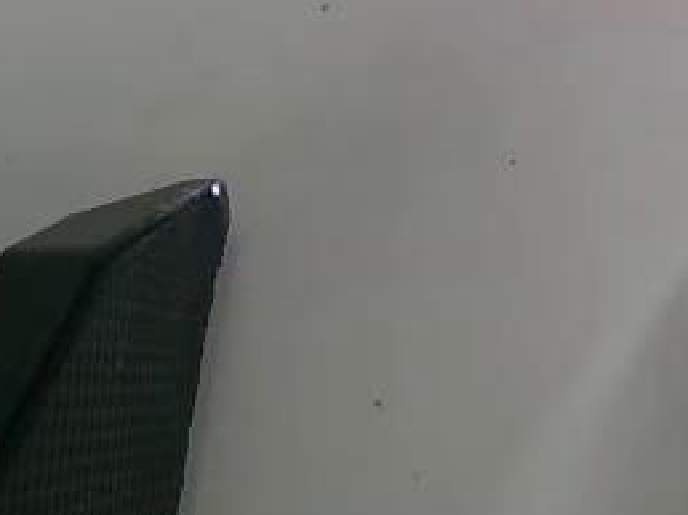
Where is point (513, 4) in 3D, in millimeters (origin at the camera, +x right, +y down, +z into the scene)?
(24, -35, 143)

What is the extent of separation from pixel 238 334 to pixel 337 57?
0.038 meters

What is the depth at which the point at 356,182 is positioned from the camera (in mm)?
120

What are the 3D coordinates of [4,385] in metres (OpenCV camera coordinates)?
(-0.020, 0.007, 0.068)

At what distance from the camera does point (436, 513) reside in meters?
0.107

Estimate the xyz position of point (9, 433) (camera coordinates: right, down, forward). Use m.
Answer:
(-0.019, 0.010, 0.065)

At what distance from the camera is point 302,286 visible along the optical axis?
112 mm

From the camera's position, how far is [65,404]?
2.78 inches

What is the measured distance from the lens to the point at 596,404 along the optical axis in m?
0.119

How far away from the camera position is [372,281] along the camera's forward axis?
11.6cm

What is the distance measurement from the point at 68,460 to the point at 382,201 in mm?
57

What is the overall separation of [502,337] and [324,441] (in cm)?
2.4

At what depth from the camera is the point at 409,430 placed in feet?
0.360

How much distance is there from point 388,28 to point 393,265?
0.109 feet

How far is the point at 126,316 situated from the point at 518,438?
5.0cm

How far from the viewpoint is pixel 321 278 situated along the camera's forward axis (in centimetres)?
11.3

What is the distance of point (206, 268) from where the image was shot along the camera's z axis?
9.9 cm
